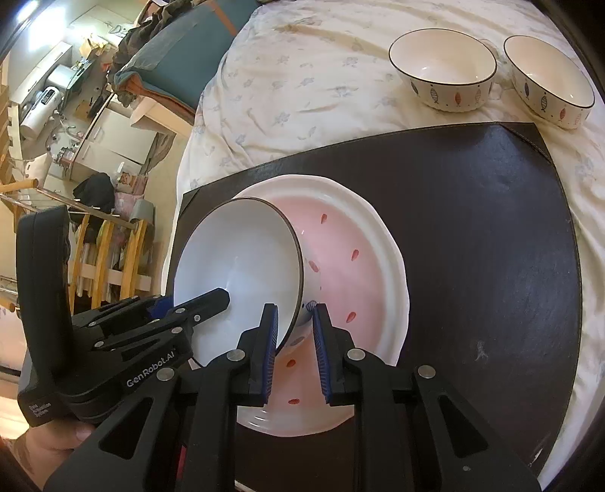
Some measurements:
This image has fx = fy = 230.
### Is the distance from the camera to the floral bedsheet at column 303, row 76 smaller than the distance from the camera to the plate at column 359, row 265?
No

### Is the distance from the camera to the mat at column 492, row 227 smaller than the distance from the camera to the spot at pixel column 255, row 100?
Yes

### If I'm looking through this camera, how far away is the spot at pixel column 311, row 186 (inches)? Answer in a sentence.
The distance between the lens and the spot at pixel column 311, row 186 is 6.6 in.

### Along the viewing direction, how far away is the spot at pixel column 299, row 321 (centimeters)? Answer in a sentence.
The distance between the lens and the spot at pixel column 299, row 321 is 10.5 cm.

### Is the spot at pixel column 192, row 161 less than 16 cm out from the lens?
No

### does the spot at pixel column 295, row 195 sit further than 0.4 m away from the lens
No

